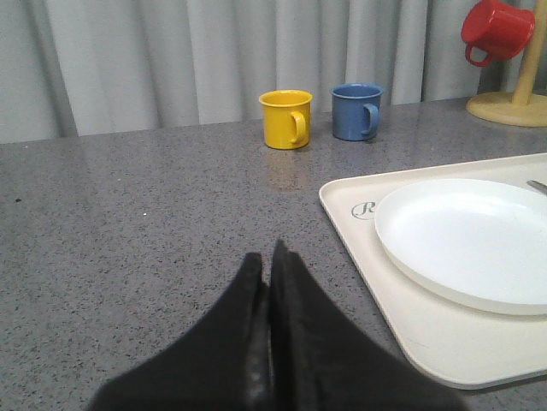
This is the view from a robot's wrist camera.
The image puts the spot at pixel (440,120) at a depth of 68 cm.
The image puts the spot at pixel (244,235) at a depth of 41 cm.
The image puts the spot at pixel (363,112) at a depth of 59 cm.
The image puts the spot at pixel (328,155) at a depth of 58 cm.
The image puts the spot at pixel (43,14) at a depth of 62 cm.
The image puts the spot at pixel (393,189) at a depth of 48 cm.
